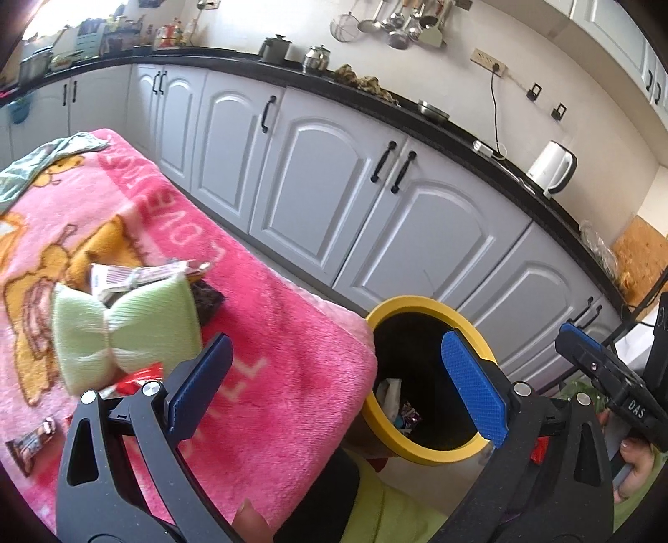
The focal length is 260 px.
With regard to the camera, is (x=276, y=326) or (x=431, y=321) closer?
(x=276, y=326)

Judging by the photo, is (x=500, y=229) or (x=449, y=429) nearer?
(x=449, y=429)

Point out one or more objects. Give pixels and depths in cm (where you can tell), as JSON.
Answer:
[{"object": "pink blanket", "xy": [267, 334], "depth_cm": 21.3}, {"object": "brown wrapper", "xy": [31, 441]}, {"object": "pale green bow-shaped cushion", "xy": [125, 330], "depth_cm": 12.9}, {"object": "dark wrapper", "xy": [207, 299], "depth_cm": 21.3}, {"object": "kettle", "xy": [551, 167]}, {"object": "red wrapper", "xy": [138, 378], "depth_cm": 11.8}]

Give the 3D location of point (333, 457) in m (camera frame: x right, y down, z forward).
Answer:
(0.000, 0.204, 0.218)

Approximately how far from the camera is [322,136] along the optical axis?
26.23 inches

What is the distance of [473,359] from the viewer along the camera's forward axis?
0.09 meters

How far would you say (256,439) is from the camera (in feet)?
0.50

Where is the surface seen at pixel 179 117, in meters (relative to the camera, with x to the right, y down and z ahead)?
(-0.688, -0.658, 0.854)

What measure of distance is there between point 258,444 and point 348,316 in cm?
16.5

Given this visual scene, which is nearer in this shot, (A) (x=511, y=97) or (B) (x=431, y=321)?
(B) (x=431, y=321)

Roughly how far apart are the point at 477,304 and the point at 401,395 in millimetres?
397

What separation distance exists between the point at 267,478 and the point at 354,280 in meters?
0.77

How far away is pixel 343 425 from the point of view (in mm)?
185

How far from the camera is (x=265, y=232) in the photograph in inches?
37.54

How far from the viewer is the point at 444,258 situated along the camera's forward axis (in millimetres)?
690

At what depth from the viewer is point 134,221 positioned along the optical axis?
23.8cm

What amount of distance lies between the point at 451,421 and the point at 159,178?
634 mm

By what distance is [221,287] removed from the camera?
0.784 feet
